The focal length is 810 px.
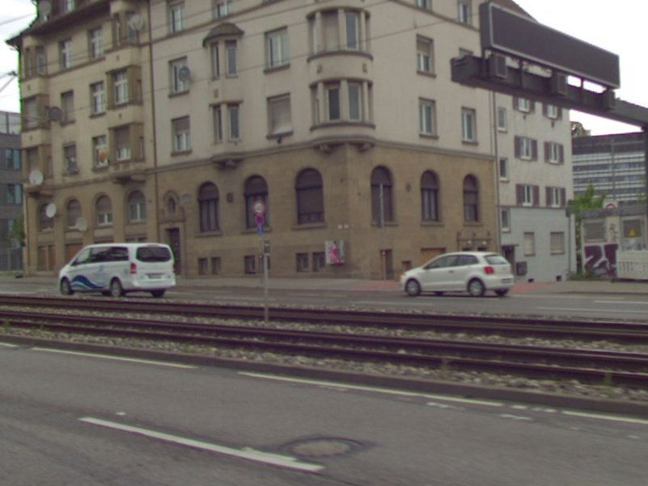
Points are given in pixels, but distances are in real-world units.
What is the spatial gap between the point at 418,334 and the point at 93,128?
39709 millimetres

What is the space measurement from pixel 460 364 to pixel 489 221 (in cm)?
3749

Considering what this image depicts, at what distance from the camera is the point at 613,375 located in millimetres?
8617

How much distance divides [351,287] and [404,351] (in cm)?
2254

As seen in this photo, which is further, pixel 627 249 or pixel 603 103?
pixel 627 249

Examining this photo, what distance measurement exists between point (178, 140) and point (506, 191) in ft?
63.2

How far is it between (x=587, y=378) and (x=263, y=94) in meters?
32.8

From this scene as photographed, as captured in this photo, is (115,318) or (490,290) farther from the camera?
(490,290)

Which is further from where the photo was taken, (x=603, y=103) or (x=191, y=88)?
(x=191, y=88)

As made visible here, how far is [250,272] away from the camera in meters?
41.3

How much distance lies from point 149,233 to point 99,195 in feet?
17.7

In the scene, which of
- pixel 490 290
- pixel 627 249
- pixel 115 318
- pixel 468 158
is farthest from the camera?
pixel 468 158

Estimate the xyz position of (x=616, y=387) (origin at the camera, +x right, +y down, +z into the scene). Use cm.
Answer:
(310, 149, 848)

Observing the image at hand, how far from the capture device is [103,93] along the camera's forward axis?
160 ft

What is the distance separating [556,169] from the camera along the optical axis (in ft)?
174

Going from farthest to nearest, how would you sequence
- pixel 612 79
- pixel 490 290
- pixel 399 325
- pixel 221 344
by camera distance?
pixel 490 290 → pixel 612 79 → pixel 399 325 → pixel 221 344

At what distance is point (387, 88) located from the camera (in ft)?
128

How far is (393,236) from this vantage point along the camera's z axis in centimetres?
3899

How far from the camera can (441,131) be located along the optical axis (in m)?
42.7

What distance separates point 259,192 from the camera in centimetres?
4051

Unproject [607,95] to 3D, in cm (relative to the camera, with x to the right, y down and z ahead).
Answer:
(822, -416, 2329)

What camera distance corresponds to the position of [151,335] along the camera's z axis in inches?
610

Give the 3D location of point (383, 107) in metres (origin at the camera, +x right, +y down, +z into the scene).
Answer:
(2.88, -6.32, 38.90)
